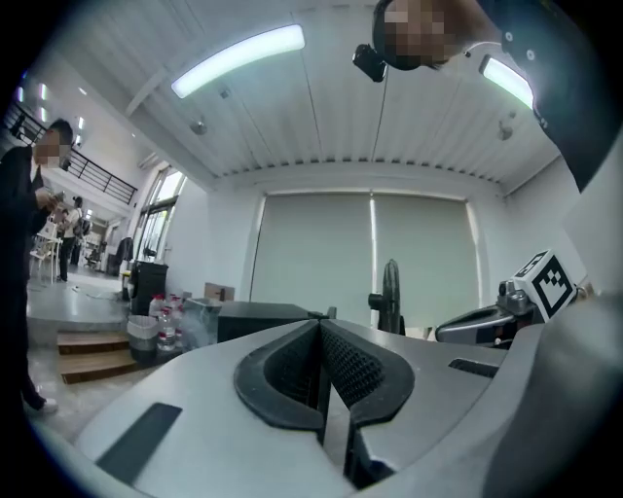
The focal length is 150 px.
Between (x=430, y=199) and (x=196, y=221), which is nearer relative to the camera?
(x=430, y=199)

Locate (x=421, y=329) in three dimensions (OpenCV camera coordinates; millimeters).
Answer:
(1449, 1120, 1586)

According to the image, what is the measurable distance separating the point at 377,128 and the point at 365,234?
137.5 centimetres

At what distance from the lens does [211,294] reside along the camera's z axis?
1.862 meters

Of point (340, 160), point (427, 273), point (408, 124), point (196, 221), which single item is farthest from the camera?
point (196, 221)

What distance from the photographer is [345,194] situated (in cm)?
219.1

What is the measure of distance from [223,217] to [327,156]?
193.2 centimetres

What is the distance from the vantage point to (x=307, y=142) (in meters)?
1.717

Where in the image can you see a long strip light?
(239, 61)

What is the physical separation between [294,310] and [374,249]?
1594 millimetres

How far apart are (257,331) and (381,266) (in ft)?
5.902

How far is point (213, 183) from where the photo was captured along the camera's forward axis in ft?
7.883

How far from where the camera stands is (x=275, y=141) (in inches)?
67.07

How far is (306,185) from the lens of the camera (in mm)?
2176

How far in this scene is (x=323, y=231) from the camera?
210.3 cm

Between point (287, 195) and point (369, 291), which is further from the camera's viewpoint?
point (287, 195)

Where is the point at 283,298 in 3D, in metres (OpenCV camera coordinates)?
(-0.422, 0.714, 1.963)

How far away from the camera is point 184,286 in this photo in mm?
2041
